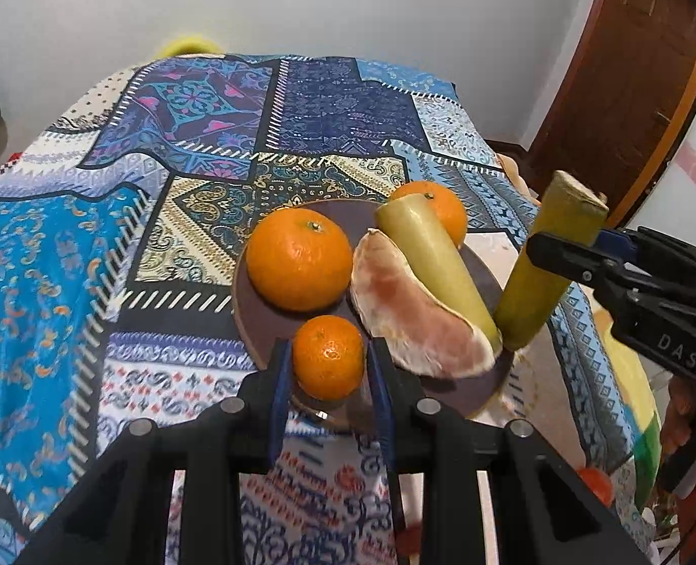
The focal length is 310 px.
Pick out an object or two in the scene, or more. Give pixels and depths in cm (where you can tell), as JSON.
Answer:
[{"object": "peeled pomelo wedge", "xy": [412, 311], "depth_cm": 16.6}, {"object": "wooden door", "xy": [635, 68]}, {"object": "brown round plate", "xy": [270, 326], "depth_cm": 16.9}, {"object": "patchwork cloth", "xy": [79, 271], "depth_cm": 15.8}, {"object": "small orange", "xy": [329, 356], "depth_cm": 11.0}]

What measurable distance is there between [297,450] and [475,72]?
1789 millimetres

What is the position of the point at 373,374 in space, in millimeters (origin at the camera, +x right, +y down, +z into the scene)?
(9, 32, 104)

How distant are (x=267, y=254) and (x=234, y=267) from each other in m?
0.055

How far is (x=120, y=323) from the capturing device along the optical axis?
6.08 inches

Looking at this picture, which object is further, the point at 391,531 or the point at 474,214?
the point at 474,214

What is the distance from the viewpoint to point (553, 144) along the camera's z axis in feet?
5.220

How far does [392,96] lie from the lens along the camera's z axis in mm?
397

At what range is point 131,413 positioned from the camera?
128 millimetres

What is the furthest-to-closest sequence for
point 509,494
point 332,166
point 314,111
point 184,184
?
point 314,111, point 332,166, point 184,184, point 509,494

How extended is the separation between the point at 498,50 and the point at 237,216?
175.9 cm

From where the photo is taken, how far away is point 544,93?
1494mm

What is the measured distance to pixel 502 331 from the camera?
7.06 inches

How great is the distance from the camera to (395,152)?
0.331 m

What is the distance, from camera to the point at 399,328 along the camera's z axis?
0.167 m

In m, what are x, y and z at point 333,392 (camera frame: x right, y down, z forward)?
(-0.005, 0.041, 0.111)

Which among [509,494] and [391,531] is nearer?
[509,494]

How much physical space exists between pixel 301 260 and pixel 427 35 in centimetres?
144.9
